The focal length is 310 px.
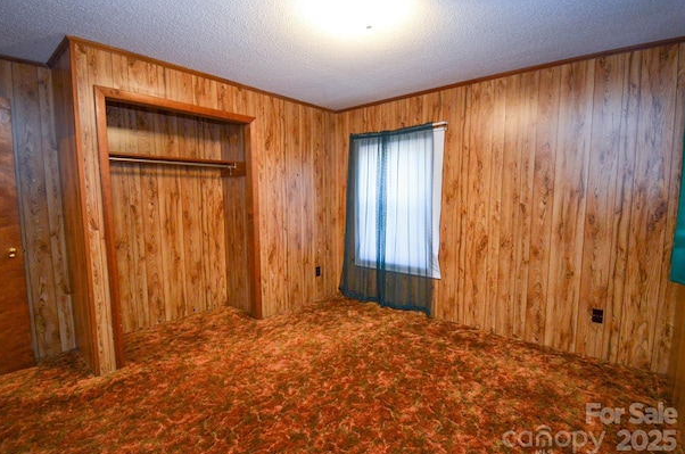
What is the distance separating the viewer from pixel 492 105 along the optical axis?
116 inches

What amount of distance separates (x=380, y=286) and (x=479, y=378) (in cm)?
160

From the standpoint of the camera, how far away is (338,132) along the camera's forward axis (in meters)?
4.09

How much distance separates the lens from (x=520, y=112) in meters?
2.81

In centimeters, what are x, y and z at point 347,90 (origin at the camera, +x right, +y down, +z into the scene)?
(5, -143, 326)

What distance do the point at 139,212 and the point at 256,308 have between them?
1.54 m

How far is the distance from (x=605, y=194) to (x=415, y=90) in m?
1.93

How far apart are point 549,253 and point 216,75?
3.35 meters

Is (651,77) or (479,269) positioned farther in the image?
(479,269)

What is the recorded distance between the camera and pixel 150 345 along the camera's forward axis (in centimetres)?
278

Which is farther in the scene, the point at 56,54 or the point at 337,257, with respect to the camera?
the point at 337,257

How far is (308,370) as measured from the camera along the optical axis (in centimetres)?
241

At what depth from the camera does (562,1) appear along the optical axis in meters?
1.80

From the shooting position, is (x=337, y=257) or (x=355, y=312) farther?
(x=337, y=257)

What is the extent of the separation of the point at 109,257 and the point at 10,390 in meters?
1.10

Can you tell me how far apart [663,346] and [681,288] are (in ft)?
1.64

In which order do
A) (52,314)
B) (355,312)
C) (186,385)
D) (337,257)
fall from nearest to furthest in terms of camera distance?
(186,385)
(52,314)
(355,312)
(337,257)

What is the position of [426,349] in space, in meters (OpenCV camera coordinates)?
(0.73, 1.07, 2.71)

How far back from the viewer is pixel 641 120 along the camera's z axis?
232 cm

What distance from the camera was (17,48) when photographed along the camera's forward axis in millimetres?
2226

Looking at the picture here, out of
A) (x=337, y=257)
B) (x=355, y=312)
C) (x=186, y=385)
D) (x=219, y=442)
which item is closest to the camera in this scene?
(x=219, y=442)

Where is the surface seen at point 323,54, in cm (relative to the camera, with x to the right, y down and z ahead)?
(-15, -134, 241)

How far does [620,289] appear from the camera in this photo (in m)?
2.44
